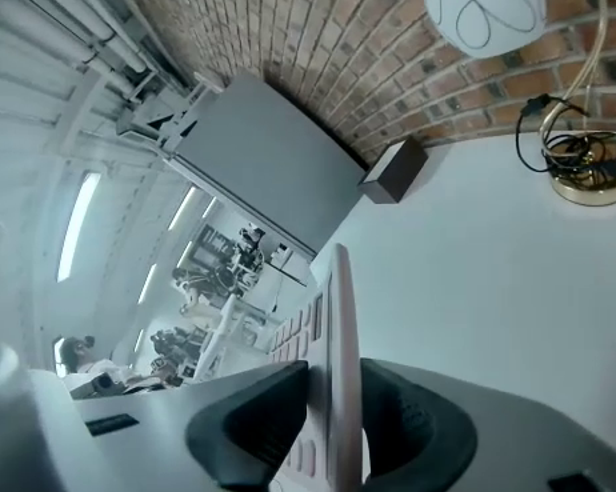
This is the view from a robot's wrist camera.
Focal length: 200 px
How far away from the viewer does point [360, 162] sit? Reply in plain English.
The distance between the camera and point [360, 162] comes out to 1.029m.

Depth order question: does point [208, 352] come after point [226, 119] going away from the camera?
yes

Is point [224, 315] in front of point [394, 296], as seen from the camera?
no

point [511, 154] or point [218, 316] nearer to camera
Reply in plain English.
Of the two, point [511, 154] and point [218, 316], the one nearest the camera is point [511, 154].

